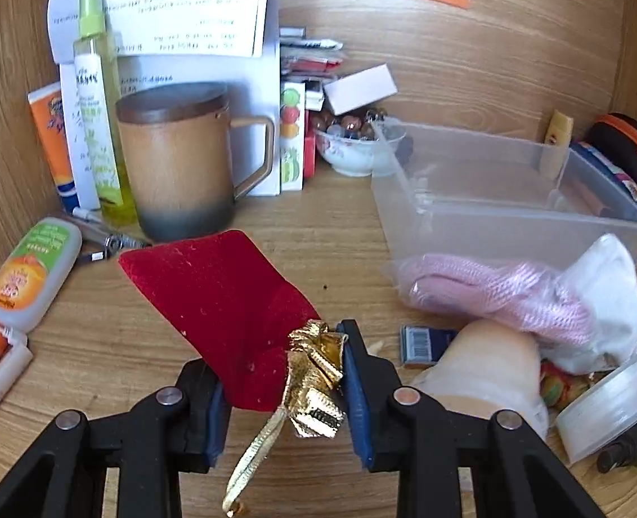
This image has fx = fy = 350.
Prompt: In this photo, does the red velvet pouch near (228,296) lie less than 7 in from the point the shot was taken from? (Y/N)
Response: Y

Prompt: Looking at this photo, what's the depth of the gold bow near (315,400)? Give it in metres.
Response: I'd say 0.094 m.

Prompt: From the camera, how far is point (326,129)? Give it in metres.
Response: Around 0.336 m.

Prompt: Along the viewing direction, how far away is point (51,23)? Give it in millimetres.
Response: I'd say 182 mm.

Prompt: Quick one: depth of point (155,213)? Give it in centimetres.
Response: The camera is 24.1 cm from point (155,213).

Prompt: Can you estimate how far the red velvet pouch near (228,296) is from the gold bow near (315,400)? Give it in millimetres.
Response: 46 mm or so.

